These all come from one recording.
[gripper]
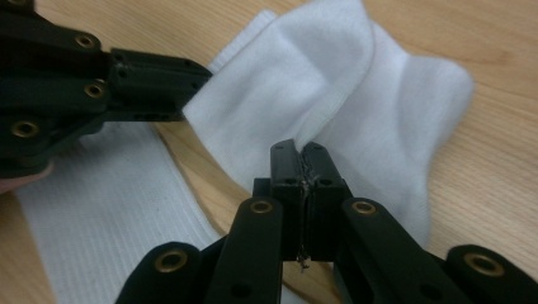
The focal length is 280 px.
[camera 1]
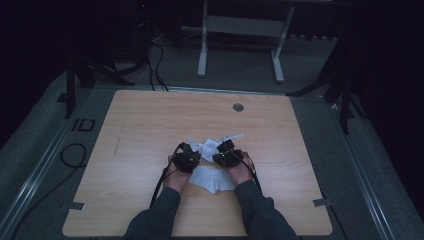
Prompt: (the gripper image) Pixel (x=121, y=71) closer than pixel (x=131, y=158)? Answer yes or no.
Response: Yes

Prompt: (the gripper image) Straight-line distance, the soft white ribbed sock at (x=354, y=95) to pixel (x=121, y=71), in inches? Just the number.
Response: 3.3

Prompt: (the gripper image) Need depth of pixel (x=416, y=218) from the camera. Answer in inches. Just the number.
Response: 3.5

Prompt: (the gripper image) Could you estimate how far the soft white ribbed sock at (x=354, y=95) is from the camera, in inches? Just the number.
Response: 4.0

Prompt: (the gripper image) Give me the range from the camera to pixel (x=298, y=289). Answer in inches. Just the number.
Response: 4.2

